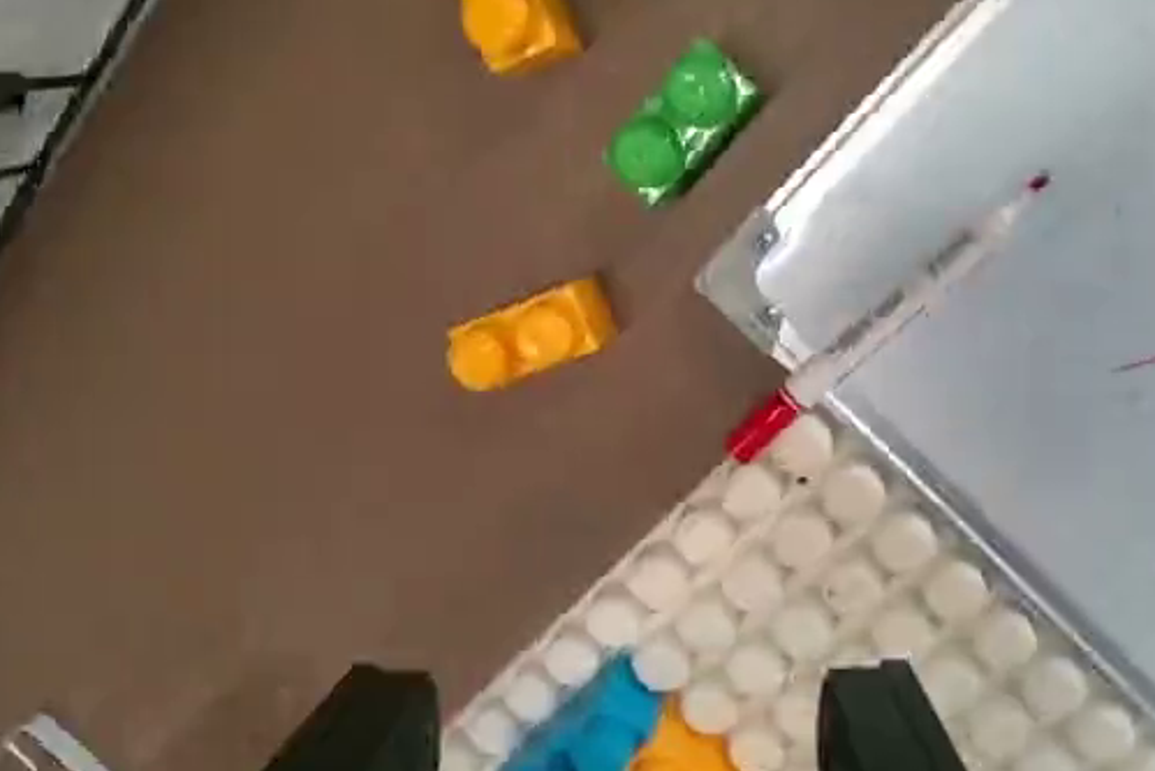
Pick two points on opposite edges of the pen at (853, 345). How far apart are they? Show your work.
Actual span ~ 16.7 cm
Edge pixels: (729, 451), (1047, 182)
Apparent span = sqrt((1047 - 729)**2 + (451 - 182)**2) = 417 px
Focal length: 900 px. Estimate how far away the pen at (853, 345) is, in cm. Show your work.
Depth = focal length * actual span / apparent span = 900 * 16.7 / 417 = 36.0 cm
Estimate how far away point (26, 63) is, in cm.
44.8
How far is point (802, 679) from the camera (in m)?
0.42
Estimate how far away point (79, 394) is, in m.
0.49
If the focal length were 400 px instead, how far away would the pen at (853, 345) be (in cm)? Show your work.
Depth = focal length * actual span / apparent span = 400 * 16.7 / 417 = 16.0 cm
